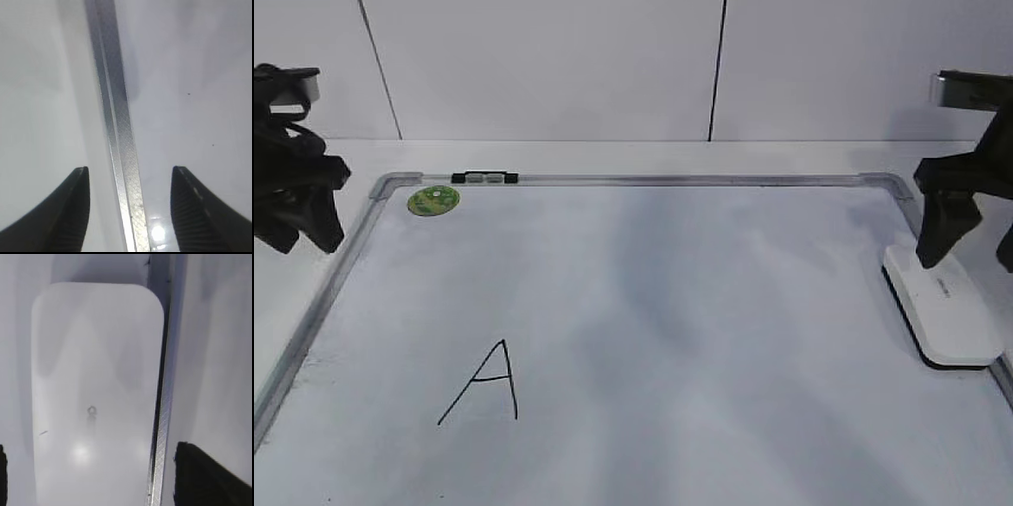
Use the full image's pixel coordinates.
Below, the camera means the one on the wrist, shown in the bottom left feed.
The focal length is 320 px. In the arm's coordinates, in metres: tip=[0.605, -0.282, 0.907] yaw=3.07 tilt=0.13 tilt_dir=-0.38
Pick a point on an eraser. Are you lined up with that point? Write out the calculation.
Eraser: pixel (94, 399)
Going straight down, the gripper lands at: (98, 412)
Gap right in the image ≈ -0.001 m
Gap up in the image ≈ 0.007 m
Image right, in the arm's axes = (cos(yaw), sin(yaw)) = (cos(3.07), sin(3.07)) = (-0.997, 0.072)
Image up, in the arm's axes = (-sin(yaw), cos(yaw)) = (-0.072, -0.997)
Move = gap right * image right + gap up * image up = -0.001 * (-0.997, 0.072) + 0.007 * (-0.072, -0.997) = (0.000, -0.007) m
Goal = tip + move = (0.605, -0.282) + (0.000, -0.007) = (0.605, -0.289) m
Distance to move = sqrt(0.000^2 + (-0.007)^2) = 0.007 m
Lined up (within 0.02 m)? 0.007 < 0.02, so yes
